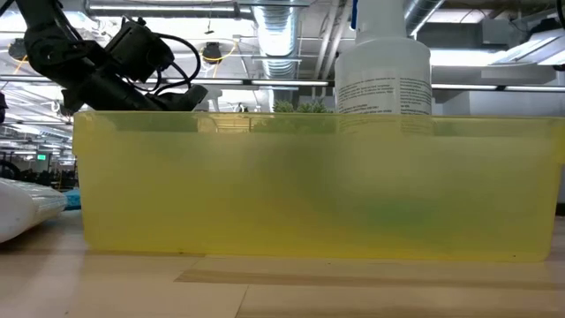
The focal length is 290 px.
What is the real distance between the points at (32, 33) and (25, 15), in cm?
3.5
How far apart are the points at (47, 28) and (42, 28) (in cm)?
0.7
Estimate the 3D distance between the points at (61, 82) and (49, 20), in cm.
8.1
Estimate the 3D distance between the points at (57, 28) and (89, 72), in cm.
6.2
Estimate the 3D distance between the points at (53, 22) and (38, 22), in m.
0.02
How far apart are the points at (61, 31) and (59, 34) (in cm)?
0.5
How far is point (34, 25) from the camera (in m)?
0.38
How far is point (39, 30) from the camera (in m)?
0.38
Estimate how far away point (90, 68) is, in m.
0.41
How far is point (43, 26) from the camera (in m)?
0.38
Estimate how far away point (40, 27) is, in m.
0.38
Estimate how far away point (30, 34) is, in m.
0.37
